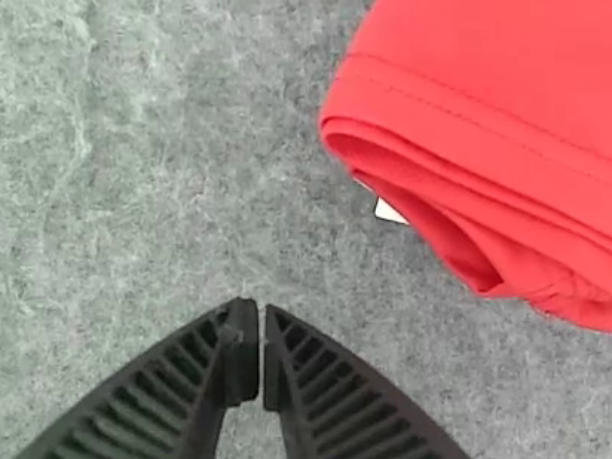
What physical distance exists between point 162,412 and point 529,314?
17.2 cm

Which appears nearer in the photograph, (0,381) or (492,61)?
(492,61)

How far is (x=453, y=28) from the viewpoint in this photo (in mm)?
158

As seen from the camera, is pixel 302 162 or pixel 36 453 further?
pixel 302 162

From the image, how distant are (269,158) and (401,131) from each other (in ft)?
0.275

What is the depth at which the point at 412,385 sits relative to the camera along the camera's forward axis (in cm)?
23.5

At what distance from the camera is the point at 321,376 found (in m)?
0.112

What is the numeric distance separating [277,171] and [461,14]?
3.46 inches

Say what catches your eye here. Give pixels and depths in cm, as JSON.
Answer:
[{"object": "red shirt", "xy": [590, 49], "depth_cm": 16.2}]

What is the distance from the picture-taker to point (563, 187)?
0.155 m

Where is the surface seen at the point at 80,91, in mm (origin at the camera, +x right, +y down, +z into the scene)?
(-73, -45, 218)

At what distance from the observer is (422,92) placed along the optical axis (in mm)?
153

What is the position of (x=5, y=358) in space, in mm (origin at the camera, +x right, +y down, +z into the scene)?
(-97, 42, 218)

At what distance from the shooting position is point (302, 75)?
0.227m

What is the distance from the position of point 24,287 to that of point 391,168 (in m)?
0.131

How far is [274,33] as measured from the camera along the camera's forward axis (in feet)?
0.738

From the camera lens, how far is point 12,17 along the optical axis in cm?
21.5
